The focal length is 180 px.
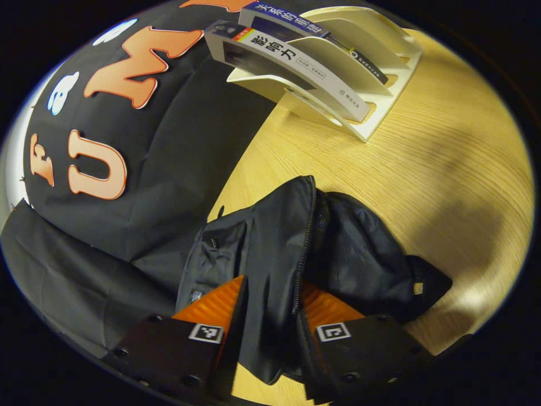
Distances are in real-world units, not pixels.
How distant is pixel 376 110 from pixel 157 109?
1.962ft

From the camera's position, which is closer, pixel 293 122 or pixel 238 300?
pixel 238 300

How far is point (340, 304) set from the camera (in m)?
0.087

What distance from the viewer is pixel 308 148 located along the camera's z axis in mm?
304

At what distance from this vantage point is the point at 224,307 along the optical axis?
87mm

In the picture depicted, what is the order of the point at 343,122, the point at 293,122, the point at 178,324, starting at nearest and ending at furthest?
1. the point at 178,324
2. the point at 343,122
3. the point at 293,122

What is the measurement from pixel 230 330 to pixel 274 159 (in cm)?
38.4

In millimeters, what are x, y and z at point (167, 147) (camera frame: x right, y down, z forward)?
(-359, -226, 535)

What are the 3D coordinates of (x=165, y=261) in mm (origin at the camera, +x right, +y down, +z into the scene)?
(-578, 370, 831)

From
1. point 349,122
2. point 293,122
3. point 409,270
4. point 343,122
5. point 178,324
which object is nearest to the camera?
point 178,324

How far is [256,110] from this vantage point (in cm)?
56.6

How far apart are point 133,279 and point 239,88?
107.1 cm

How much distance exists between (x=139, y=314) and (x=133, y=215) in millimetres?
556

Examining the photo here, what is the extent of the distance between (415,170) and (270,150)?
353mm

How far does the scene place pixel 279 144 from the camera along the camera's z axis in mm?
407

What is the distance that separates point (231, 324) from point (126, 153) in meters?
0.700

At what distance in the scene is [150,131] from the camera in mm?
467

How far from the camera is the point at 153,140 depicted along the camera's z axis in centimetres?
49.3

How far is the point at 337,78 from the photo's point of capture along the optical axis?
162mm

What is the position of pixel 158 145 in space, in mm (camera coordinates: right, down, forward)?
(-390, -234, 514)

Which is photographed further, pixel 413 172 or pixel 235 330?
pixel 413 172

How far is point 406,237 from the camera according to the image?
12.5cm

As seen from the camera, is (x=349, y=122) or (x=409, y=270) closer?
(x=409, y=270)
